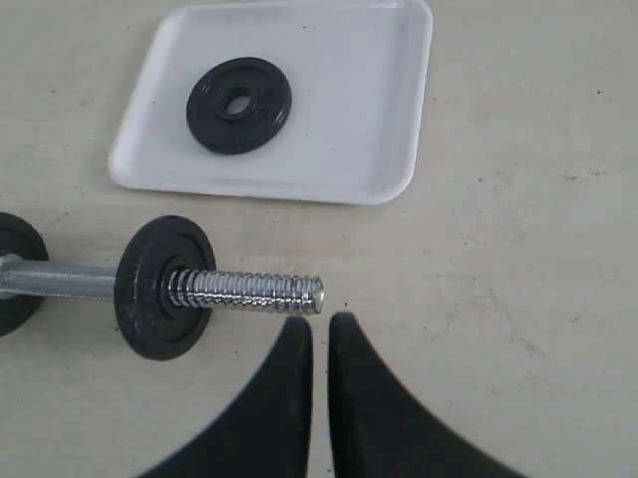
depth of point x=250, y=441 = 6.8 centimetres
point x=50, y=421 depth from viewpoint = 35.7 centimetres
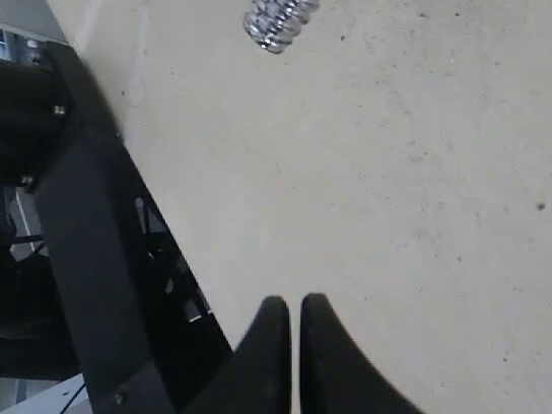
depth of point x=501, y=159 = 19.1 centimetres
point x=327, y=278 depth from viewpoint = 24.5 centimetres
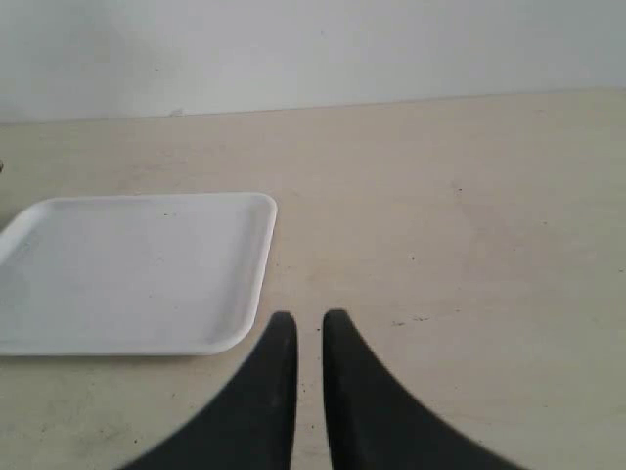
depth of point x=205, y=331 = 34.7 centimetres
point x=508, y=182 depth from viewpoint = 46.8 centimetres
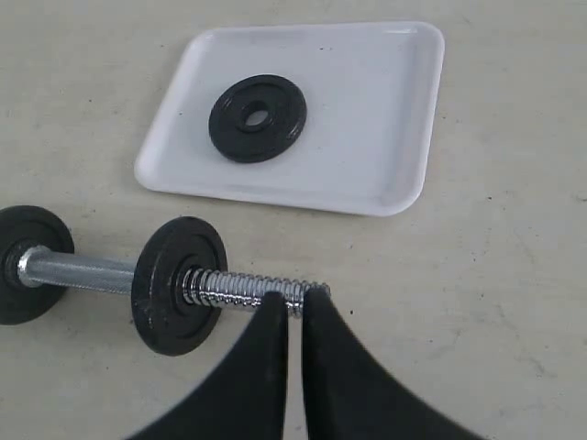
depth of point x=71, y=14 = 59.1 centimetres
point x=227, y=222 depth from viewpoint = 37.9 centimetres
